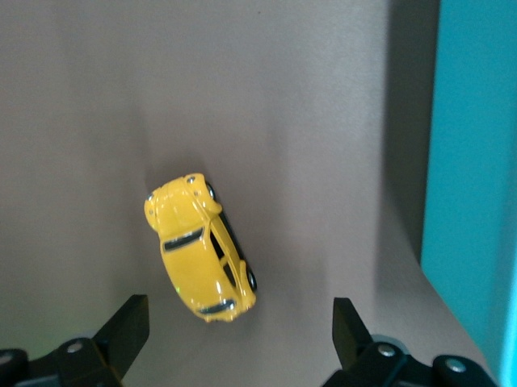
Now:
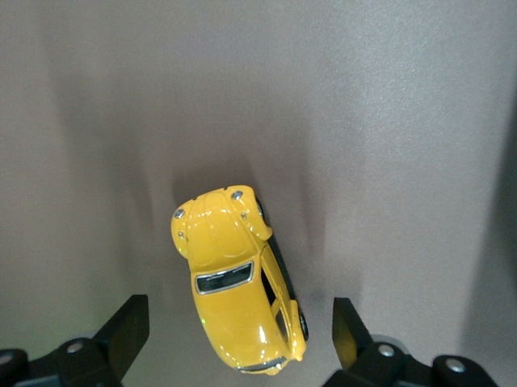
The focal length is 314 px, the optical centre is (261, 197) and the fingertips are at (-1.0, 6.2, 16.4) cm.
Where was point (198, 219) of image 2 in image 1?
[163, 201]
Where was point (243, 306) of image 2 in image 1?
[198, 258]
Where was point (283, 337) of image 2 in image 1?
[230, 283]
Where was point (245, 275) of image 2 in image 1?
[198, 236]
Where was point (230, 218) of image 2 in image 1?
[187, 197]
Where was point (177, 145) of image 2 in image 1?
[147, 148]
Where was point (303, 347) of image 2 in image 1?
[252, 297]
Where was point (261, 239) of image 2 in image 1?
[212, 212]
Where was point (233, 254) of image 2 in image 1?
[189, 223]
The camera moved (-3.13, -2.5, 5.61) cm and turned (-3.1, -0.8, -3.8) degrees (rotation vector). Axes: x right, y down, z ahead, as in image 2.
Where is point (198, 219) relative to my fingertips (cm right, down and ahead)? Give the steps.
Match in image 1: (163, 201)
Lens distortion: small
Without the rotation = (163, 201) rotated by (3.1, 0.8, 3.8) degrees = (168, 178)
Disparity in y = 178 - 219 = -41 px
Pixels from centre = 178 - 197 = -19 px
Depth = (focal length * move down - pixels from centre * move ahead) / disparity = (314 * (-2.5) - (-19) * 5.61) / (-41) = (-785 - (-106.59)) / (-41) = -678.41 / (-41) = 16.5 cm
Right of the camera = (x - centre x) * depth / focal length = (198 - 261) * 16.5 / 314 = -3.3 cm
Down from the camera = (y - centre y) * depth / focal length = (219 - 197) * 16.5 / 314 = 1.2 cm
Offset = (right, down, depth) - fingertips = (-3.3, 1.2, 16.5) - (-1.0, 6.2, 16.4) = (-2.3, -5.0, 0.1) cm
Would closing now pinch that exact spot? no
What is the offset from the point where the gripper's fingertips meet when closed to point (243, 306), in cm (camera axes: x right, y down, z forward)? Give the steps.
Match in image 1: (198, 258)
Lens distortion: small
Without the rotation = (198, 258) rotated by (3.1, 0.8, 3.8) degrees = (200, 236)
Disparity in y = 236 - 306 = -70 px
Pixels from centre = 236 - 197 = 39 px
Depth = (focal length * move down - pixels from centre * move ahead) / disparity = (314 * (-2.5) - 39 * 5.61) / (-70) = (-785 - 218.79) / (-70) = -1003.79 / (-70) = 14.3 cm
Right of the camera = (x - centre x) * depth / focal length = (243 - 261) * 14.3 / 314 = -0.8 cm
Down from the camera = (y - centre y) * depth / focal length = (306 - 197) * 14.3 / 314 = 5.0 cm
Offset = (right, down, depth) - fingertips = (-0.8, 5.0, 14.3) - (-1.0, 6.2, 16.4) = (0.2, -1.2, -2.1) cm
Would closing now pinch that exact spot? maybe
